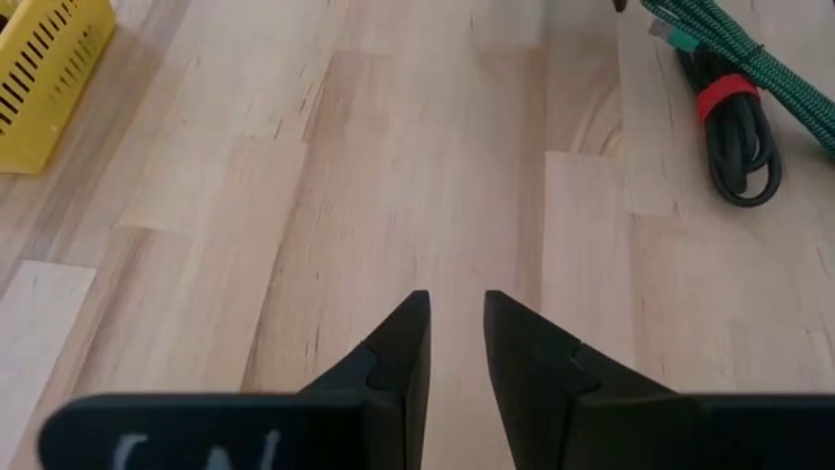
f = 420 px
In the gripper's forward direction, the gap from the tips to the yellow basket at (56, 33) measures 163 millimetres.
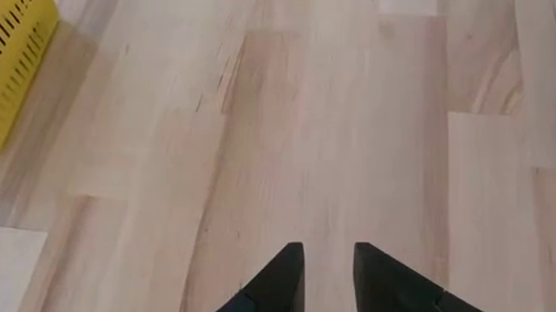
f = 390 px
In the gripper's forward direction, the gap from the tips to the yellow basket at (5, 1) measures 173 millimetres.
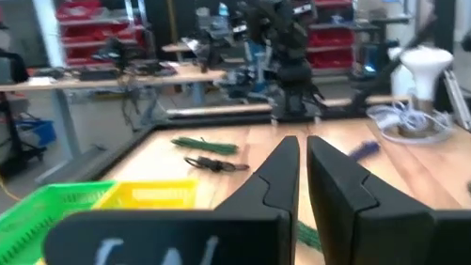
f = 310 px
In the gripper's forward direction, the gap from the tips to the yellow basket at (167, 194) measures 255 millimetres.
